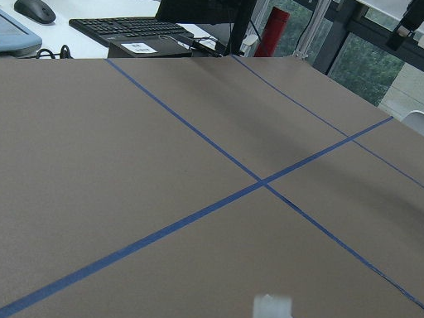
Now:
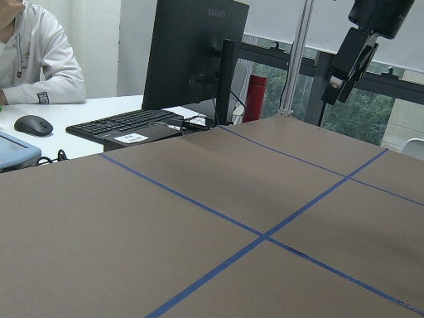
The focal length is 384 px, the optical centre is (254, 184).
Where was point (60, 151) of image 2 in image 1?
[64, 47]
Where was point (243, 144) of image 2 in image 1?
[254, 81]
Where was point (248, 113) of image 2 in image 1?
[262, 48]
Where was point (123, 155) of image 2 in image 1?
[130, 65]
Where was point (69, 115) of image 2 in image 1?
[74, 6]
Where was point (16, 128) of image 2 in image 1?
[15, 9]
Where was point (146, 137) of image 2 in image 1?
[154, 50]
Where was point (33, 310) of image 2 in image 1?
[29, 212]
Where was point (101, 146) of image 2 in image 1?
[106, 49]
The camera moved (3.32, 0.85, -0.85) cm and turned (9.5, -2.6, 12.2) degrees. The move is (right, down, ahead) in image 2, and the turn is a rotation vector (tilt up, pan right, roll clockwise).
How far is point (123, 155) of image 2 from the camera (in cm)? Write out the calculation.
Same point in image 1: (130, 65)
Lens distortion: small
Without the rotation = (130, 65) rotated by (-9.5, 2.6, -12.2) degrees = (138, 158)
Disparity in x = 138 - 123 = 15 px
Pixels from centre = 138 - 254 = -116 px
Depth = (focal length * move right - pixels from centre * move ahead) / disparity = (384 * 3.32 - (-116) * (-0.85)) / 15 = (1274.88 - 98.6) / 15 = 1176.28 / 15 = 78.4 cm
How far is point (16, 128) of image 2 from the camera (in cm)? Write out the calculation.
Same point in image 1: (15, 9)
Lens distortion: small
Without the rotation = (15, 9) rotated by (-9.5, 2.6, -12.2) degrees = (26, 132)
Disparity in x = 26 - 16 = 10 px
Pixels from centre = 26 - 254 = -228 px
Depth = (focal length * move right - pixels from centre * move ahead) / disparity = (384 * 3.32 - (-228) * (-0.85)) / 10 = (1274.88 - 193.8) / 10 = 1081.08 / 10 = 108.1 cm
